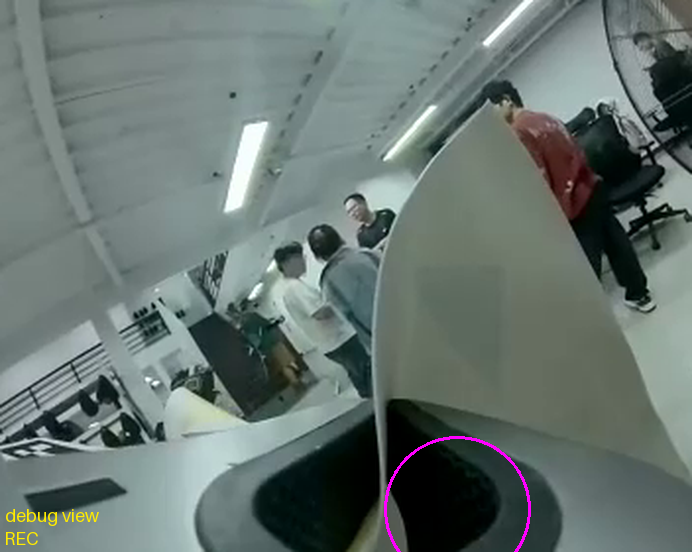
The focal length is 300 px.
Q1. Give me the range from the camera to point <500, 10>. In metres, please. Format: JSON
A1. {"value_m": 2.40}

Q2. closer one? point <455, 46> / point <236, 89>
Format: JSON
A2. {"value": "point <236, 89>"}

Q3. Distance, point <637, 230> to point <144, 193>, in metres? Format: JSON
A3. {"value_m": 4.53}

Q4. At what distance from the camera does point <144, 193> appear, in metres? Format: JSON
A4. {"value_m": 2.57}

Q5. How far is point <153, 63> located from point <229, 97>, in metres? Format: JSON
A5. {"value_m": 0.74}

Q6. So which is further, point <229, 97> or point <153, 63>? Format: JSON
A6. {"value": "point <229, 97>"}

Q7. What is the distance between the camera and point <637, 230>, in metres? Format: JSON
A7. {"value_m": 1.84}

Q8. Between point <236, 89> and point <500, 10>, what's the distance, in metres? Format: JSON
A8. {"value_m": 3.08}

